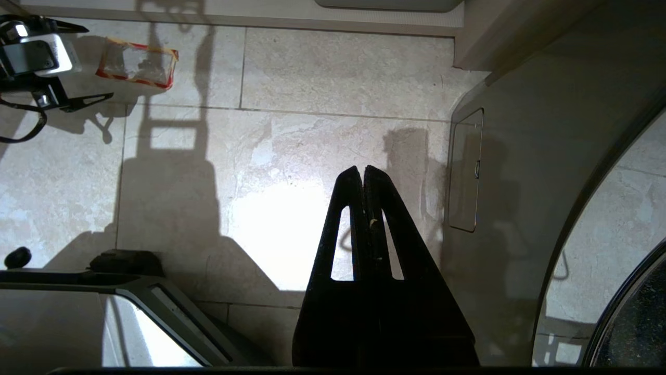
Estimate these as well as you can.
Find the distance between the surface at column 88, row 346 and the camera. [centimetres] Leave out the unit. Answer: 31.7
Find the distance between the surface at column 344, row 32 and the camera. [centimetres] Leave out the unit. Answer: 55.6
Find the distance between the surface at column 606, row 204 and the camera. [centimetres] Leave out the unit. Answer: 20.5
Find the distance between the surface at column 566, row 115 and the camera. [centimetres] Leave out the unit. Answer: 25.4
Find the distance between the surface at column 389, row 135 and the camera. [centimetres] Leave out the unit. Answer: 55.2
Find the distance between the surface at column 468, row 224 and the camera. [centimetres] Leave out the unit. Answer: 43.9
